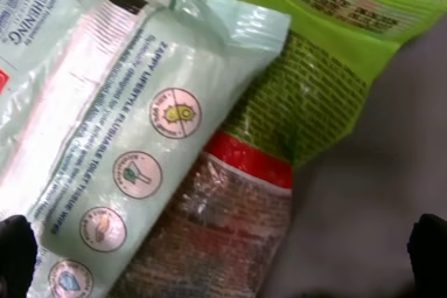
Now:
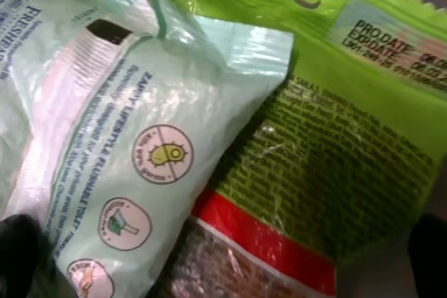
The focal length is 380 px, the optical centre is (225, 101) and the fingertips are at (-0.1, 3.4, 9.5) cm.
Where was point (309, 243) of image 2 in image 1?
[272, 151]
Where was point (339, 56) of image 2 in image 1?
[294, 6]
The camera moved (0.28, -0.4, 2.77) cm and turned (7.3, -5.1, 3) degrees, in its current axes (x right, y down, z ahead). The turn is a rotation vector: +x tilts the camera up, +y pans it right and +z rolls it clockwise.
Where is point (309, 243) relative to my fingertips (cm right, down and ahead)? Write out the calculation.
Match in image 1: (272, 151)
Lens distortion: small
Corrected for the turn = (272, 151) rotated by (-7.3, 5.1, -3) degrees = (312, 199)
Shift in y = 199 - 243 = -44 px
Pixels from centre = 199 - 101 = 98 px
Depth = (focal length · move down - pixels from centre · move ahead) / shift = (380 · (-0.4) - 98 · 2.77) / (-44) = (-152 - 271.46) / (-44) = -423.46 / (-44) = 9.6 cm
Right of the camera = (x - centre x) · depth / focal length = (309 - 225) · 9.6 / 380 = 2.1 cm
Down from the camera = (y - centre y) · depth / focal length = (243 - 101) · 9.6 / 380 = 3.6 cm
Offset = (right, down, depth) - fingertips = (2.1, 3.6, 9.6) - (-0.1, 3.4, 9.5) = (2.2, 0.2, 0.1) cm
Between the fingers? maybe
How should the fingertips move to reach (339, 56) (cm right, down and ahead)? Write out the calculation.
Match in image 1: (294, 6)
Lens distortion: small
Corrected for the turn = (294, 6) rotated by (-7.3, 5.1, -3) degrees = (324, 50)
Shift in x = 324 - 339 = -15 px
Pixels from centre = 324 - 225 = 99 px
Depth = (focal length · move right - pixels from centre · move ahead) / shift = (380 · 0.28 - 99 · 2.77) / (-15) = (106.4 - 274.23) / (-15) = -167.83 / (-15) = 11.2 cm
Right of the camera = (x - centre x) · depth / focal length = (339 - 225) · 11.2 / 380 = 3.4 cm
Down from the camera = (y - centre y) · depth / focal length = (56 - 101) · 11.2 / 380 = -1.3 cm
Offset = (right, down, depth) - fingertips = (3.4, -1.3, 11.2) - (-0.1, 3.4, 9.5) = (3.5, -4.7, 1.7) cm
Between the fingers? no
